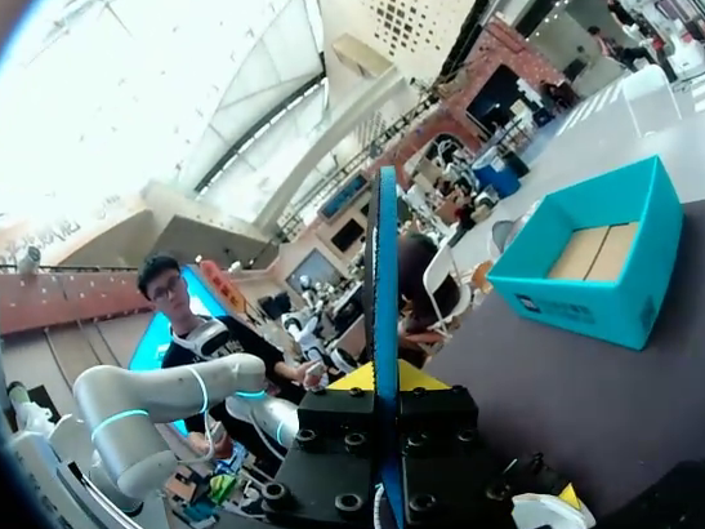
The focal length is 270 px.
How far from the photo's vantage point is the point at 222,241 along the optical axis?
6995 mm

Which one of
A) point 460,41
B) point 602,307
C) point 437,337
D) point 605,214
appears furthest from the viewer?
point 460,41

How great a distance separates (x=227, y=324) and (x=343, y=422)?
3.622 feet

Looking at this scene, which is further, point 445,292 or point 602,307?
point 445,292

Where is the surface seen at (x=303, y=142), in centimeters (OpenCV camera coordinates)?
(-162.0, -377.2, 780.6)

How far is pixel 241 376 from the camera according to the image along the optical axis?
21.43 inches

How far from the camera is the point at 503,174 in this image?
3.857m

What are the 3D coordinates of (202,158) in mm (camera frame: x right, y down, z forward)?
(-4081, -2764, 6060)

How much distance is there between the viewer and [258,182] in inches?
307.73

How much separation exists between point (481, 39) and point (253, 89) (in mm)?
5810

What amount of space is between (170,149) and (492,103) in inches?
308.09

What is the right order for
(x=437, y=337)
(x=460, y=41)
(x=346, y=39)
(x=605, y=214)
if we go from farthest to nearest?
(x=346, y=39) → (x=460, y=41) → (x=437, y=337) → (x=605, y=214)

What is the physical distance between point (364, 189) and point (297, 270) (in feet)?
9.977

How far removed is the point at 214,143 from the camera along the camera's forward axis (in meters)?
6.086

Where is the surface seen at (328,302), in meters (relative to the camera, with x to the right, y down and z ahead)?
(-0.340, 0.518, 3.690)

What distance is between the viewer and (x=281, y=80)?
6199 mm

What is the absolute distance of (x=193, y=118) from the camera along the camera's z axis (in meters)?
4.988

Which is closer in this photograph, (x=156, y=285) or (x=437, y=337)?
(x=156, y=285)

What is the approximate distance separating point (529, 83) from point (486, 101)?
125.0 cm

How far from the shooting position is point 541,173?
3.154m

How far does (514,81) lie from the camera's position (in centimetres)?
435.2

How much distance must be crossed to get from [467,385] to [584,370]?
0.296 meters

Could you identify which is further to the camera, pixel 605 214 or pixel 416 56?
pixel 416 56
